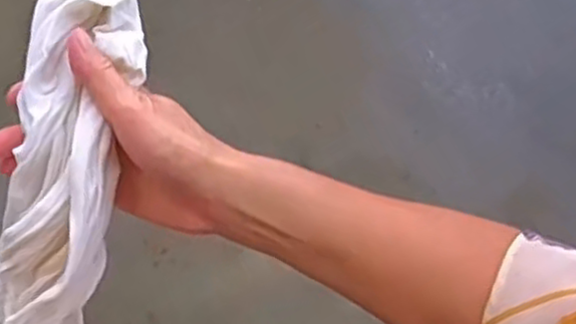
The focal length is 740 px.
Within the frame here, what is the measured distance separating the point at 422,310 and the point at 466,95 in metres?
1.659

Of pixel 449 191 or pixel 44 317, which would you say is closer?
pixel 44 317

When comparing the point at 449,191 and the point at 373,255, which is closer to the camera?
the point at 373,255

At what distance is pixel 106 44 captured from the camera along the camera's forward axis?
0.423 metres

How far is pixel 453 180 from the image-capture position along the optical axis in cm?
191.4

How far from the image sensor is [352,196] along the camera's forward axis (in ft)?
1.419

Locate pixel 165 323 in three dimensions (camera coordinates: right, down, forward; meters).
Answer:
(-0.269, 0.354, 1.615)

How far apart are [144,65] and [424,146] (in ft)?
5.144

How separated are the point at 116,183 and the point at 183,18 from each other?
1.937 meters

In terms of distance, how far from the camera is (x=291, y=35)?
2139 mm

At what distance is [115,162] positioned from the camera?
0.448 m

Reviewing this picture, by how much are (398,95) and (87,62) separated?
1630mm

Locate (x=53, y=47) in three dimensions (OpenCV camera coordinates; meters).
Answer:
(-0.136, -0.067, 0.419)

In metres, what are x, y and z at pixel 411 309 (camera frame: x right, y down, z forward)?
(0.070, 0.084, 0.435)

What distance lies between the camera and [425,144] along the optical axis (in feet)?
6.360

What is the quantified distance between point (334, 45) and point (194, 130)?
1.656m

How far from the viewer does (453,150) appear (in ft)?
6.351

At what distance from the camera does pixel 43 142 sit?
420 mm

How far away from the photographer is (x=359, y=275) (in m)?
0.433

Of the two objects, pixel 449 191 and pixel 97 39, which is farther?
pixel 449 191

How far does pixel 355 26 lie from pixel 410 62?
7.09 inches
